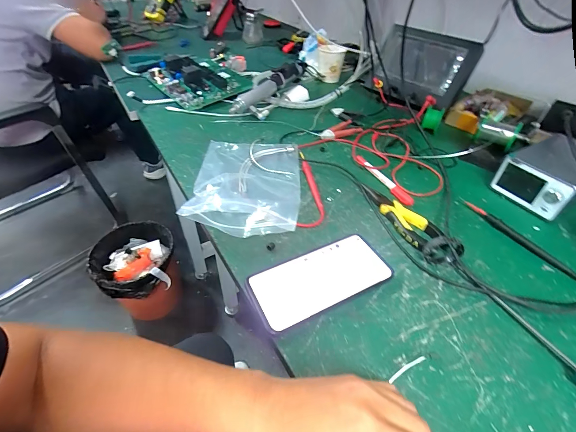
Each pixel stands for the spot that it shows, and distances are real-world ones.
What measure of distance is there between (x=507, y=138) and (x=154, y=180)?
5.764 feet

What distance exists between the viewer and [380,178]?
1.646ft

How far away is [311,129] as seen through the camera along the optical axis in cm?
63.0

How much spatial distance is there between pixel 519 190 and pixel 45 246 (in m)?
1.912

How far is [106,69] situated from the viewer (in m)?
0.918

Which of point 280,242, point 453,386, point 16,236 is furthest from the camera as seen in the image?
point 16,236

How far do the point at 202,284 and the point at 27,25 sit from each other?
3.490 feet

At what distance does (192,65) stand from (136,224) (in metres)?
0.640

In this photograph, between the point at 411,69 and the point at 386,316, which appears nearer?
the point at 386,316

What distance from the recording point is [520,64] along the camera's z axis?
0.661 metres

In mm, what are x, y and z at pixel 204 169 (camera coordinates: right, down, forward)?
(-132, -74, 475)

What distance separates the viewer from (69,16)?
91.3cm

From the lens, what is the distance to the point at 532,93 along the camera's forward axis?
0.712m

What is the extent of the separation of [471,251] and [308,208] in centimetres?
22.5

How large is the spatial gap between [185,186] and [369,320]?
13.13 inches

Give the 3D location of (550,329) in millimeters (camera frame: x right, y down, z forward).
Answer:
(278, 120, 324)

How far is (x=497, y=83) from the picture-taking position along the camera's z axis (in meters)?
0.702

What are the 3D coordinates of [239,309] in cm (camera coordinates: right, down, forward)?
(-17.9, 34.4, 113.7)

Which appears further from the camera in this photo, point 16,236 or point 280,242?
point 16,236

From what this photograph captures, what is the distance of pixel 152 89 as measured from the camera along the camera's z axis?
2.607 feet

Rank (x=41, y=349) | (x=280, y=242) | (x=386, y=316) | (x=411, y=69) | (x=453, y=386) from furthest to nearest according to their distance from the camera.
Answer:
1. (x=411, y=69)
2. (x=280, y=242)
3. (x=386, y=316)
4. (x=453, y=386)
5. (x=41, y=349)

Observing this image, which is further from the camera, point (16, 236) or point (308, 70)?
point (16, 236)

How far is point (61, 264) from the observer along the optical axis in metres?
1.426
